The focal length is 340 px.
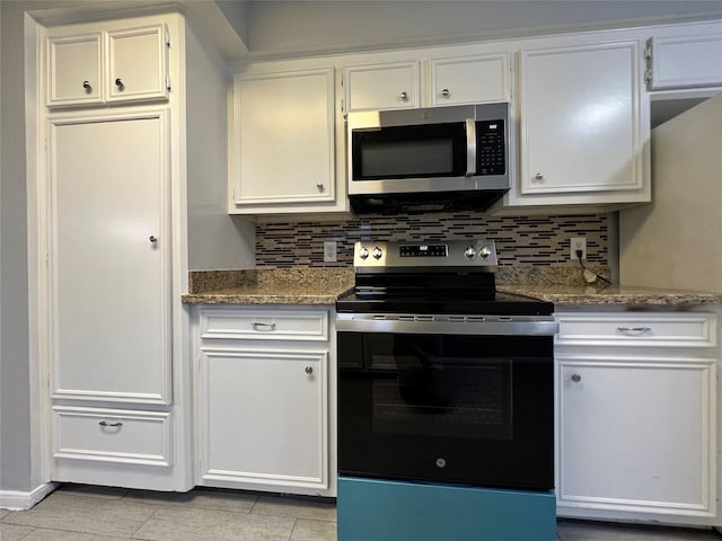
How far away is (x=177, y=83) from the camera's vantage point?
1.44 metres

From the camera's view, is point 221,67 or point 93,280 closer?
point 93,280

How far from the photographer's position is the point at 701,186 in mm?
1341

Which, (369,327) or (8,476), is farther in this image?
(8,476)

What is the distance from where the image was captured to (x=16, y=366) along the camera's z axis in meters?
1.48

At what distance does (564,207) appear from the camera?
1.71 meters

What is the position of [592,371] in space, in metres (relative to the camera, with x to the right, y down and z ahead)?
(0.88, 0.38, 1.29)

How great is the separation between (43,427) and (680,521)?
259cm

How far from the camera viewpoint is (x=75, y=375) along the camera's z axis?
4.87 ft

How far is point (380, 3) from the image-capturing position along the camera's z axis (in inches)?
68.0

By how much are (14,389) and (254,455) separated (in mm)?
1089

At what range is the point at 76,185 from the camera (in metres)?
1.49

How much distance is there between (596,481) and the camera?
1291mm

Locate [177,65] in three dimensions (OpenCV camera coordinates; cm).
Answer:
(-78, -87, 145)

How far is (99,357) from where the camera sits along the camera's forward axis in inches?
58.0

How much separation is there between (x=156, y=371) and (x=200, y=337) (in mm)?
222

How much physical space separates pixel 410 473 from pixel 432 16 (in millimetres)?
2039

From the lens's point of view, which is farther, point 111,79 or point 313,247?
point 313,247

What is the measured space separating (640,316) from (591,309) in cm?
16

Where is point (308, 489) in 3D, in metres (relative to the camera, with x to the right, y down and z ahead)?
(-0.21, 0.90, 1.40)

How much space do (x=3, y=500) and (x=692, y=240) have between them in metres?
3.08
